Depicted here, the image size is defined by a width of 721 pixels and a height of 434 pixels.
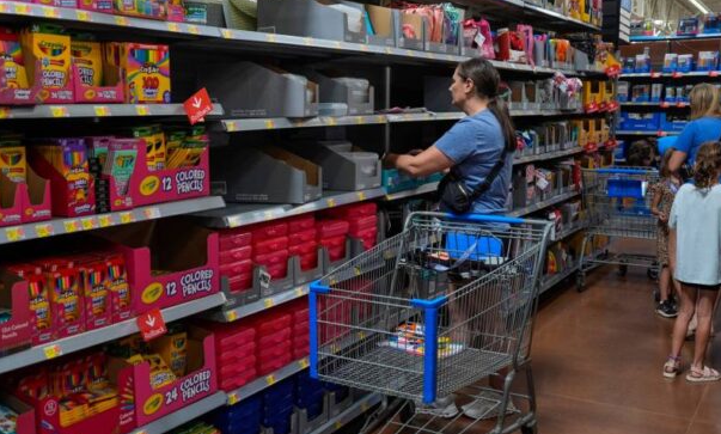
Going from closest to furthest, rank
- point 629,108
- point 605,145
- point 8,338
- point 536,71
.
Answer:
point 8,338
point 536,71
point 605,145
point 629,108

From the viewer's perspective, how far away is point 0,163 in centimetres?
238

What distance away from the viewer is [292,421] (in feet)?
12.0

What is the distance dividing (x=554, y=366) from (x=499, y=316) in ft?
6.09

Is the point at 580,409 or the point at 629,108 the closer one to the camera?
the point at 580,409

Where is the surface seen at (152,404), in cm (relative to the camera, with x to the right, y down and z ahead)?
(-77, 70, 291)

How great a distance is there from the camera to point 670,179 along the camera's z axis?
21.3 ft

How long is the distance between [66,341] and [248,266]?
3.15ft

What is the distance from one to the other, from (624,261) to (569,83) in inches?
74.7

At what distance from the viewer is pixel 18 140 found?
2.48 metres

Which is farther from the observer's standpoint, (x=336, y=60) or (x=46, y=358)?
(x=336, y=60)

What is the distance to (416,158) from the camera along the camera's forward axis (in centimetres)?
408

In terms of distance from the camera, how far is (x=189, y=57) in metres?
3.86

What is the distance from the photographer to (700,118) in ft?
19.2

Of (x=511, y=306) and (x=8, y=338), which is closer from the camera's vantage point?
(x=8, y=338)

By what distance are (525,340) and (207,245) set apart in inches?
110

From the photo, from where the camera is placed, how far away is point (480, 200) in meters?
4.16

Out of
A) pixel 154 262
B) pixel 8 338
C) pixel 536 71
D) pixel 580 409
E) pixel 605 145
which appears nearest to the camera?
pixel 8 338

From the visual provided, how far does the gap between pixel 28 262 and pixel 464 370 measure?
1.80 m

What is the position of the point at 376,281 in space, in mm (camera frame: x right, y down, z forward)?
(76, 320, 3924)

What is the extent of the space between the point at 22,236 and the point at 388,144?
113 inches

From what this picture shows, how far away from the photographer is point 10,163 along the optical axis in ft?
7.88

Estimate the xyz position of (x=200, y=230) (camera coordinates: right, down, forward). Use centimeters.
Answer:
(-66, 5, 322)
